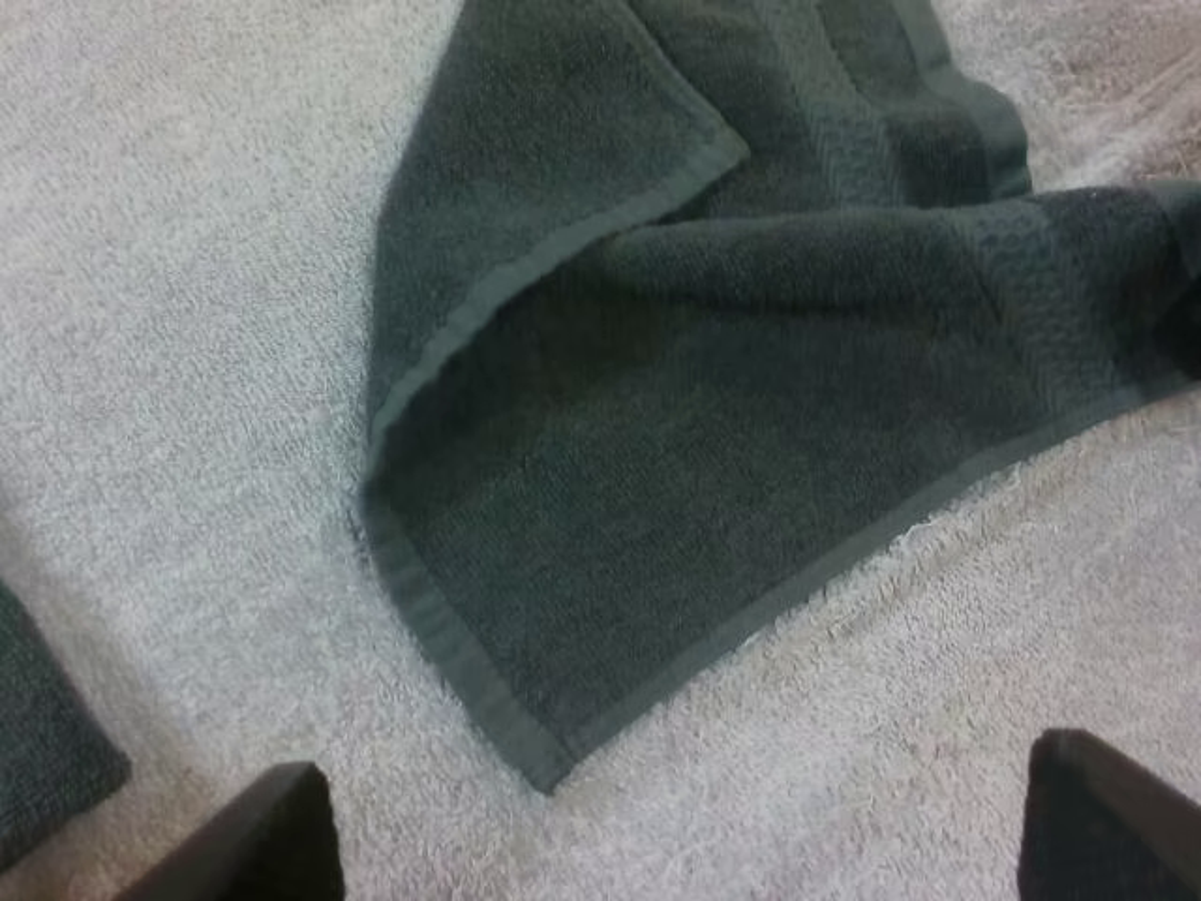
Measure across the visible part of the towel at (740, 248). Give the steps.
Real span ≈ 21.6 cm
Edge pixels: (366, 486), (990, 90)
Span in pixels = √((990 − 366)² + (486 − 90)²) = 739 px
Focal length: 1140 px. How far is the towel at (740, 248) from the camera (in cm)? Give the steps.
Distance from the camera = focal length × real span ÷ span in pixels = 1140 × 21.6 ÷ 739 = 33.3 cm
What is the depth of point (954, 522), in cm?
31.8
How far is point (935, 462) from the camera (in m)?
0.317
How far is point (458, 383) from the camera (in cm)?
29.9
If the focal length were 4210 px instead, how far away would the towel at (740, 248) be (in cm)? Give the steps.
Distance from the camera = focal length × real span ÷ span in pixels = 4210 × 21.6 ÷ 739 = 123.1 cm
